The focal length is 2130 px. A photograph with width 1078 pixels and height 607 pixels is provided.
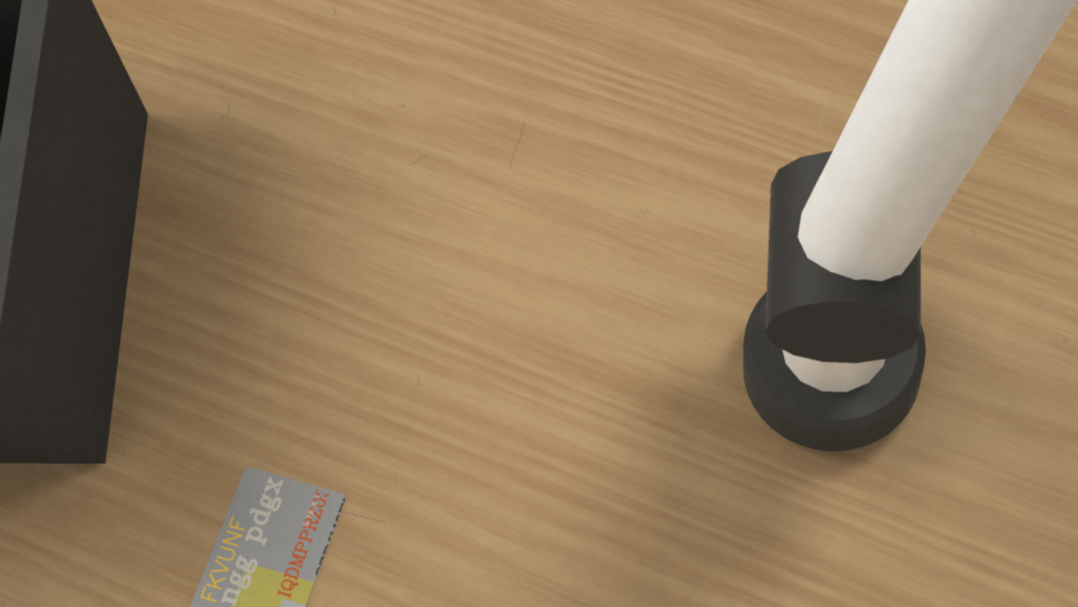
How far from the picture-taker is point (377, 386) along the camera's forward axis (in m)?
1.069

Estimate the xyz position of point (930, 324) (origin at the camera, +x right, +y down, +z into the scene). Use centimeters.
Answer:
(19.5, 1.1, 105.9)

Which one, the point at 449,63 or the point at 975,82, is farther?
the point at 449,63

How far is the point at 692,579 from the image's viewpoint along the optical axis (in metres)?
1.014

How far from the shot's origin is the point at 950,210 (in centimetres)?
108.4

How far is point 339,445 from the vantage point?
1.057 metres

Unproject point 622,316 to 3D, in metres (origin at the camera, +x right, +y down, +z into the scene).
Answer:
(0.042, 0.006, 1.074)

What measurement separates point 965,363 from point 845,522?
0.103 meters

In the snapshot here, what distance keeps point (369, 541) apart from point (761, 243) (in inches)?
9.83

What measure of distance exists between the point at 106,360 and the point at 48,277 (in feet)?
0.330

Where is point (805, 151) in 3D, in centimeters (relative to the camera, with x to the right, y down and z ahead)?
(13.8, -7.9, 110.5)

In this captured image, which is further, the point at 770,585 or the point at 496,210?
the point at 496,210

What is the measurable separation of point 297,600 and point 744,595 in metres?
0.214

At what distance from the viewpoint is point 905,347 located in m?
0.930

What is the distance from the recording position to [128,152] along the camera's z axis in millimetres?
1108

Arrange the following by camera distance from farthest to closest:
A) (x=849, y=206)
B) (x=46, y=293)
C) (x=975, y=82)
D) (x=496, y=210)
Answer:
(x=496, y=210) > (x=46, y=293) > (x=849, y=206) > (x=975, y=82)

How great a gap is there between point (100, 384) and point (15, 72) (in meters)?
0.173

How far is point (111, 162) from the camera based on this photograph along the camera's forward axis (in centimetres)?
107.7

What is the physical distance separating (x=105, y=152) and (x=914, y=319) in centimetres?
41.8

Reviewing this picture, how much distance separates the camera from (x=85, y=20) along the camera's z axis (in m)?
1.034

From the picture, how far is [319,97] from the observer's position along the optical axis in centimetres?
114.2

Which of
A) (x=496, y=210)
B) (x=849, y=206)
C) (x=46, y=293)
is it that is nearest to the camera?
(x=849, y=206)
